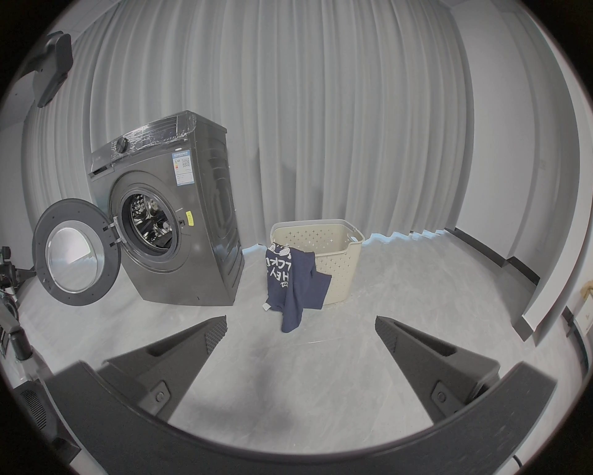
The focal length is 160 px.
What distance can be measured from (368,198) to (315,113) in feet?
2.322

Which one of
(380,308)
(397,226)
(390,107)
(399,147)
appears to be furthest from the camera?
(397,226)

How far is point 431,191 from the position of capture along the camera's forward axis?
1142 millimetres

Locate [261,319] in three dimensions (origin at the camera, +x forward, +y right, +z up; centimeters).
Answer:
(68.9, -16.6, -38.3)

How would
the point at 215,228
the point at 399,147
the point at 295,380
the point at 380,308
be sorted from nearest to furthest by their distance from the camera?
the point at 295,380 → the point at 215,228 → the point at 380,308 → the point at 399,147

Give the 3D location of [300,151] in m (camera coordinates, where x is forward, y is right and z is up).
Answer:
(0.930, 0.020, 0.534)

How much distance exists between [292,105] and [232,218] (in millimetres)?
765

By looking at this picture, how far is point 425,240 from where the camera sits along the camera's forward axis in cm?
130.8

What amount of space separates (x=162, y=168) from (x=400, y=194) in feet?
4.814

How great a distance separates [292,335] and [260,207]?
0.840 meters

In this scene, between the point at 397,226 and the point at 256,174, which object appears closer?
the point at 256,174

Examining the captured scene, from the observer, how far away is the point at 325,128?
86.7 cm

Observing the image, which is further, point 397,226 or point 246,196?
point 397,226

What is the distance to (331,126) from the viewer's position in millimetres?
869

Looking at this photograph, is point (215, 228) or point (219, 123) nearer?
point (215, 228)

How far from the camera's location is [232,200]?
85.9 cm

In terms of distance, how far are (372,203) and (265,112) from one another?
0.970m

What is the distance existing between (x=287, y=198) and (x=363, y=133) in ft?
2.254

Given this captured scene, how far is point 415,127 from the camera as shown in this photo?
89.0 cm

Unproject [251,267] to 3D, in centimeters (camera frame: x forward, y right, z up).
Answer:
(103.6, -30.3, -20.4)

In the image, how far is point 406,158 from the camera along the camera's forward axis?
98.9 cm

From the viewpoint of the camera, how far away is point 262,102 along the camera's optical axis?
763 mm

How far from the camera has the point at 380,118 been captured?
0.859 m
